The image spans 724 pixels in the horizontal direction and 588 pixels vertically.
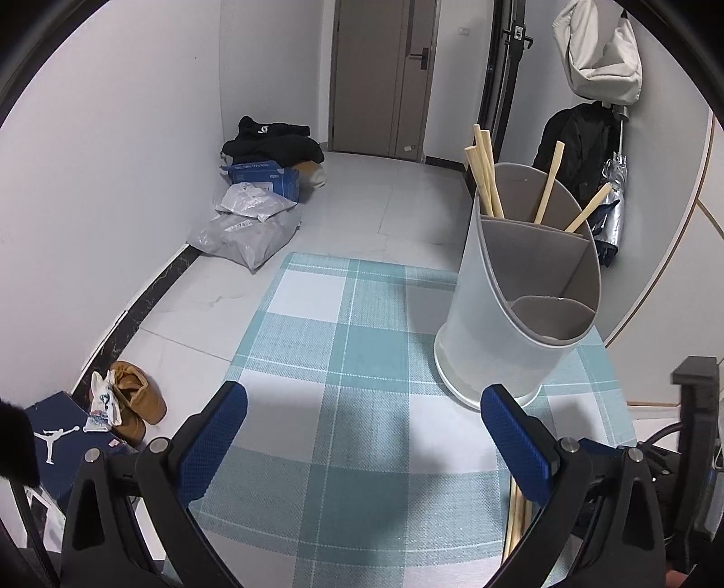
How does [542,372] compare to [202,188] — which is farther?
[202,188]

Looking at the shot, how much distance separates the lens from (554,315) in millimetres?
156

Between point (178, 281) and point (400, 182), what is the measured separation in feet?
4.89

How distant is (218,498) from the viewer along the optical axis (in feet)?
0.47

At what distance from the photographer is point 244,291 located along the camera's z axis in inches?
35.60

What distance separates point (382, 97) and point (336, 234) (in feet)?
5.29

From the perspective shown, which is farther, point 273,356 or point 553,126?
point 553,126

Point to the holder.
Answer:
[511, 316]

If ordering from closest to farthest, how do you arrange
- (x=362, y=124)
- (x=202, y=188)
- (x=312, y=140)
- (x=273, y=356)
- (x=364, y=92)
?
(x=273, y=356), (x=202, y=188), (x=312, y=140), (x=364, y=92), (x=362, y=124)

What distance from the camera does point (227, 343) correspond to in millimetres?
746

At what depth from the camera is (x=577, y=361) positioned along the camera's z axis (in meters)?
0.26

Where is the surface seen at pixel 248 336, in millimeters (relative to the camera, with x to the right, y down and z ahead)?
(-109, 27, 252)

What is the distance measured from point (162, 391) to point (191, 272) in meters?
0.53

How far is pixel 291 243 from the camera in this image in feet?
3.71

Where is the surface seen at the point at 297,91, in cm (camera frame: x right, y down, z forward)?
(-45.3, -154.1, 149.4)

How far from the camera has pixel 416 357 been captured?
0.26m

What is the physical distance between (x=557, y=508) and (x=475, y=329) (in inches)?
5.63

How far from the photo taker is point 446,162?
7.074 feet
